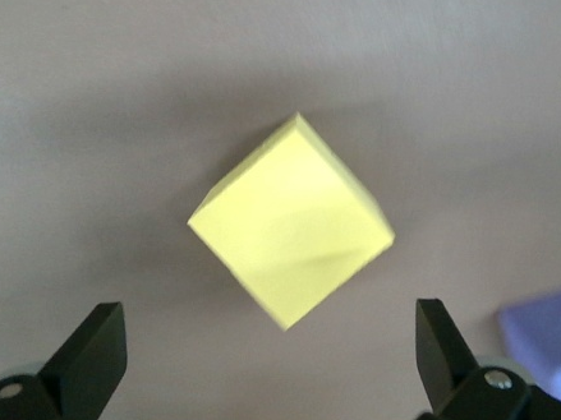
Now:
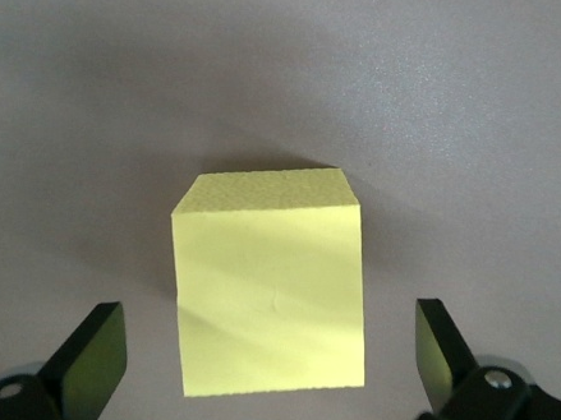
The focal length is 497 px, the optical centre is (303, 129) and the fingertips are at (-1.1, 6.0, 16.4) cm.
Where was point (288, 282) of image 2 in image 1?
[292, 213]
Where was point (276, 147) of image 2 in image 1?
[247, 131]
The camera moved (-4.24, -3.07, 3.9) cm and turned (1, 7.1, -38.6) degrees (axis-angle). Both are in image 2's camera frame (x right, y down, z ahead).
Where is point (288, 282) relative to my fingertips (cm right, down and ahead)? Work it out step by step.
In image 1: (292, 213)
Lens distortion: small
Corrected for the turn = (292, 213) rotated by (-1, -7.1, 38.6) degrees = (180, 177)
Parallax in x = 180 − 288 = -108 px
Pixels from centre = 180 − 303 = -123 px
Depth = (focal length × move right − pixels from centre × move ahead) / parallax = (497 × (-4.24) − (-123) × 3.9) / (-108) = (-2107.28 − (-479.7)) / (-108) = -1627.58 / (-108) = 15.1 cm
Right of the camera = (x − centre x) × depth / focal length = (288 − 303) × 15.1 / 497 = -0.5 cm
Down from the camera = (y − centre y) × depth / focal length = (282 − 129) × 15.1 / 497 = 4.6 cm
Offset = (right, down, depth) − fingertips = (-0.5, 4.6, 15.1) − (-1.1, 6.0, 16.4) = (0.6, -1.4, -1.3) cm
Between the fingers? maybe
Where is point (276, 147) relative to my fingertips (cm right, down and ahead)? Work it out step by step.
In image 1: (247, 131)
Lens distortion: small
Corrected for the turn = (247, 131) rotated by (-1, -7.1, 38.6) degrees = (197, 83)
Parallax in x = 197 − 276 = -79 px
Pixels from centre = 197 − 303 = -106 px
Depth = (focal length × move right − pixels from centre × move ahead) / parallax = (497 × (-4.24) − (-106) × 3.9) / (-79) = (-2107.28 − (-413.4)) / (-79) = -1693.88 / (-79) = 21.4 cm
Right of the camera = (x − centre x) × depth / focal length = (276 − 303) × 21.4 / 497 = -1.2 cm
Down from the camera = (y − centre y) × depth / focal length = (147 − 129) × 21.4 / 497 = 0.8 cm
Offset = (right, down, depth) − fingertips = (-1.2, 0.8, 21.4) − (-1.1, 6.0, 16.4) = (-0.1, -5.2, 5.0) cm
Between the fingers? no
